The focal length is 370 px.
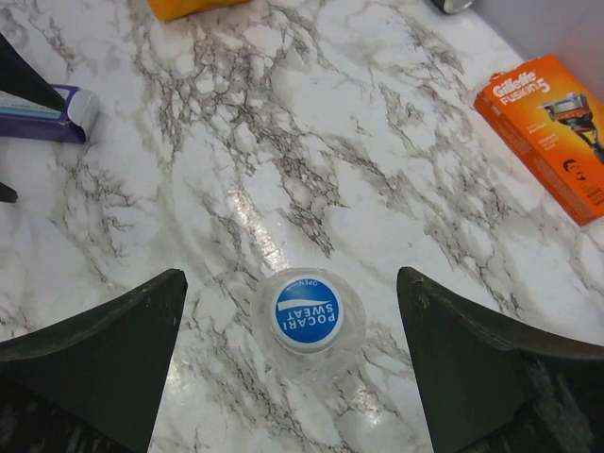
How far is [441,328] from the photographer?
0.332 feet

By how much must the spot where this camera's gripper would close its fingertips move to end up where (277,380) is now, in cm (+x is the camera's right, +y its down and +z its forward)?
(-1.8, 11.6, 18.0)

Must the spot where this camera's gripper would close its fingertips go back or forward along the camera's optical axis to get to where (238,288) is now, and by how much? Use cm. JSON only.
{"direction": "forward", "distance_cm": 20.9}

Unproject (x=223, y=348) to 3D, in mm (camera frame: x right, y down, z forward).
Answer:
(-75, 110, 340)

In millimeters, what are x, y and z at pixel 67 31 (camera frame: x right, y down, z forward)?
(-310, -257, 478)

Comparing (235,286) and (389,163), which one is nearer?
(235,286)

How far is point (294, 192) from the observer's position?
39.1cm

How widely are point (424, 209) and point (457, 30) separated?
0.827ft

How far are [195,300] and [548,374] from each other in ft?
1.096

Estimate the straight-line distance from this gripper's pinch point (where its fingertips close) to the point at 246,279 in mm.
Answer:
220

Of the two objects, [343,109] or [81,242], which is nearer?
[81,242]

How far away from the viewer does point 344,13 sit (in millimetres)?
474

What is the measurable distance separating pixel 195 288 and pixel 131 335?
0.263 m

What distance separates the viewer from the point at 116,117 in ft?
1.409

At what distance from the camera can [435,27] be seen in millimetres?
462

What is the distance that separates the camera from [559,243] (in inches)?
14.33

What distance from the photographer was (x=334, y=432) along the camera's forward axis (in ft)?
1.029

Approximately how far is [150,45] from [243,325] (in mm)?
370

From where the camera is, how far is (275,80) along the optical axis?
0.440 metres

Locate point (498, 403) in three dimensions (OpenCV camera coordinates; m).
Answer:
(0.038, 0.034, 0.071)

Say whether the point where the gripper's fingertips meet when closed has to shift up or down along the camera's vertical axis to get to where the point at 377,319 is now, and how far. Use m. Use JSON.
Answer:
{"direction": "down", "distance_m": 0.065}

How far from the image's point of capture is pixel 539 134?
0.381 meters

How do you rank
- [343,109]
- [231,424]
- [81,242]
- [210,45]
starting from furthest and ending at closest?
[210,45], [343,109], [81,242], [231,424]

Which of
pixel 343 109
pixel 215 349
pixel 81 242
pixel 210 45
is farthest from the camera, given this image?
pixel 210 45

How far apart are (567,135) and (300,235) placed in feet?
0.972

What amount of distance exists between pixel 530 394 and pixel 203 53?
19.49 inches

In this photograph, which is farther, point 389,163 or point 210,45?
point 210,45
